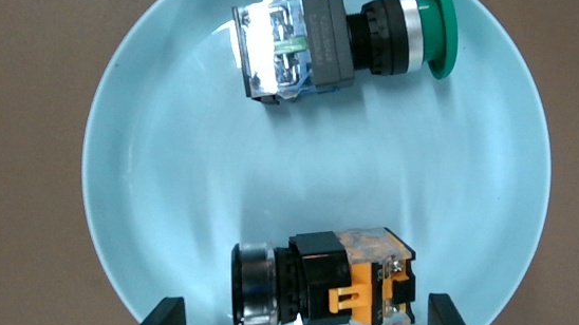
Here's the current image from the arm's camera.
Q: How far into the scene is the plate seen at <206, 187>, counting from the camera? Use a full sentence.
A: The z-distance from the camera to the plate seen at <206, 187> is 17.5 centimeters.
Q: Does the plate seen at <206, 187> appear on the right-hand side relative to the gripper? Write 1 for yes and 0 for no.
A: 0
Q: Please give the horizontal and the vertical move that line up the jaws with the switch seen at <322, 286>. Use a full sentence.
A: Lining the jaws up with the switch seen at <322, 286> requires a translation of 0.6 centimeters right and 1.4 centimeters up.
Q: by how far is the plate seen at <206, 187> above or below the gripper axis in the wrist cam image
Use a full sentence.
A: In the gripper frame, the vertical correction needed to align with the plate seen at <206, 187> is 4.5 centimeters up.
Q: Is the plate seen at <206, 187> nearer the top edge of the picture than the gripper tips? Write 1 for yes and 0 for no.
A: 1.
